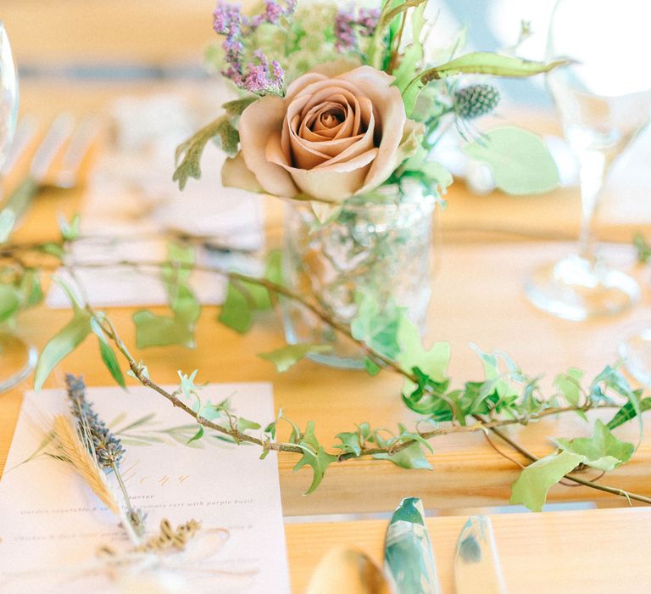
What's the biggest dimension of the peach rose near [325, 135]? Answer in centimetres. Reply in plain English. At its longest, the peach rose near [325, 135] measures roughly 8 centimetres.
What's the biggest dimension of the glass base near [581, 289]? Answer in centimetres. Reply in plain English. At its longest, the glass base near [581, 289] measures roughly 7 centimetres.
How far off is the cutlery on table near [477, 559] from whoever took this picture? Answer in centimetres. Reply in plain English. The camera is separated from the cutlery on table near [477, 559] by 45 centimetres.
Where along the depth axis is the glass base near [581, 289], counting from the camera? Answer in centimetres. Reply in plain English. Along the camera's viewing axis, the glass base near [581, 289] is 62 centimetres out.
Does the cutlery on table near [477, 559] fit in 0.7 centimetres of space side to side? no
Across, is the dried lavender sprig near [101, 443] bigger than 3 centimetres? no
